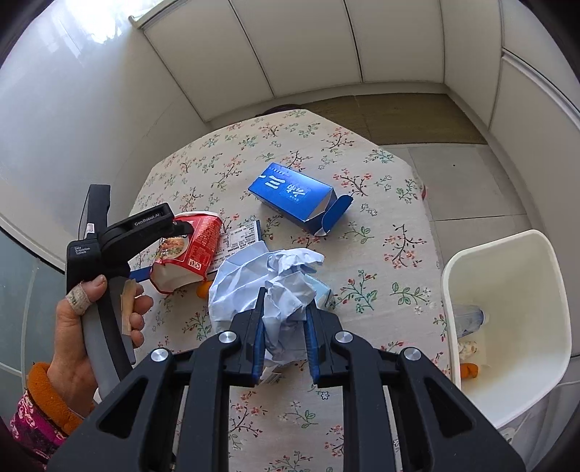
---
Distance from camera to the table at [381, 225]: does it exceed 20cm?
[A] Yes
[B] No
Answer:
A
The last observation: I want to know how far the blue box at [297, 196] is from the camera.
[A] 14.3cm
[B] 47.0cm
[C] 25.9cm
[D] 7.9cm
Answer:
C
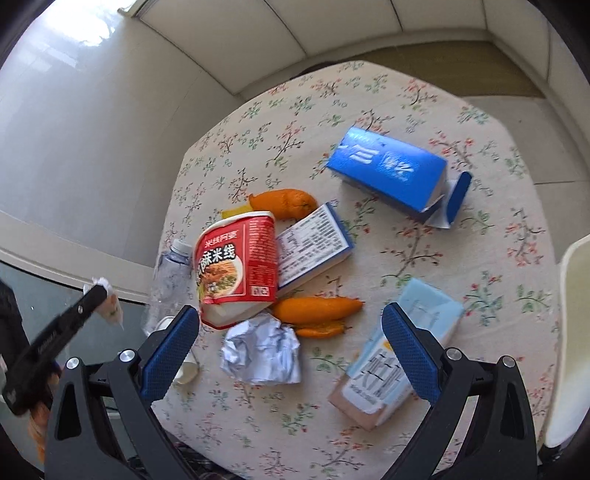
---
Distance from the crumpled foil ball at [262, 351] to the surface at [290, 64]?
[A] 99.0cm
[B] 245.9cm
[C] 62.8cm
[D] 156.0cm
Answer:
A
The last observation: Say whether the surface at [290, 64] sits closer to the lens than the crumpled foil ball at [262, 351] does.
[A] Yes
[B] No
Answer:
B
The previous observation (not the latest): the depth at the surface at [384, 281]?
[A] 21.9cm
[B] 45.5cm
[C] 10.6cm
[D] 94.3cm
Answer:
A
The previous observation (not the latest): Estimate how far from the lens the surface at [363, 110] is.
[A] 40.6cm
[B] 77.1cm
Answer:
B
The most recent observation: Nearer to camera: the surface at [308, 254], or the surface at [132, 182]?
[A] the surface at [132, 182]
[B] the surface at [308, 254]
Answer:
B
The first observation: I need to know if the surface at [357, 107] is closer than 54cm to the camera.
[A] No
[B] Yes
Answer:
A
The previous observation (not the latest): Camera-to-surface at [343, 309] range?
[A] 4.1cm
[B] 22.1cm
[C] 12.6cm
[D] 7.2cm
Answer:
B
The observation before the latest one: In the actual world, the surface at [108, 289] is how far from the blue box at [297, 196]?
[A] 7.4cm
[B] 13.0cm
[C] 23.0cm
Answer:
C
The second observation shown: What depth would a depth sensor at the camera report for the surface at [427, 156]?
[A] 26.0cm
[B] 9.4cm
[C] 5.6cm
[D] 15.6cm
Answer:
D
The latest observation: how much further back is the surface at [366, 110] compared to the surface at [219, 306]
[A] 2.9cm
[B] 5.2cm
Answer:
B
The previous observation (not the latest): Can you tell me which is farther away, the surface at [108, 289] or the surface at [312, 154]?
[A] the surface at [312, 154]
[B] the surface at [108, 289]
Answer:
A
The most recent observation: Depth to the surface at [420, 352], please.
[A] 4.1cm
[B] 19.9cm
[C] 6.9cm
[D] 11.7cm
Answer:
C
